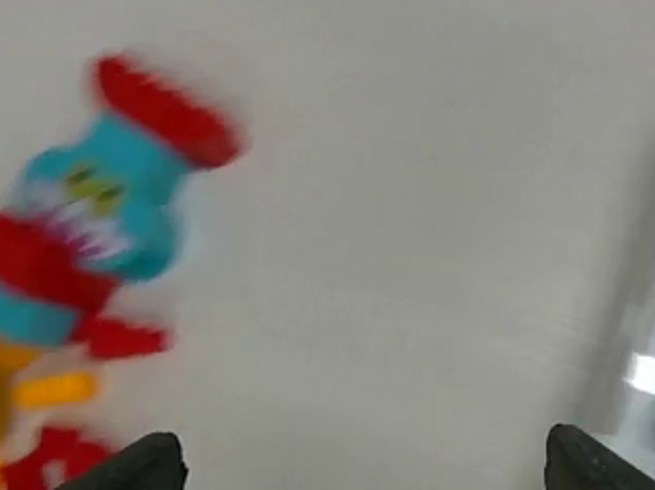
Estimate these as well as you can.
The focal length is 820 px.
(1) How far into the scene is point column 522, row 89, counting from the camera?
Solution: 33.3 cm
(2) Give me the range from the camera to point column 378, row 255.
Solution: 33.3 cm
(3) Find the distance between point column 290, row 263 and the camera.
Solution: 34.1 cm
(4) How far does point column 337, row 25 lie from the point of view of this shot?
Solution: 35.8 cm
(5) Does the gap between the lens and point column 274, row 316 exceed 20 cm? (Y/N)
Solution: Y
(6) How far away does point column 337, row 210 sit from the point where this was shot?
Solution: 34.1 cm
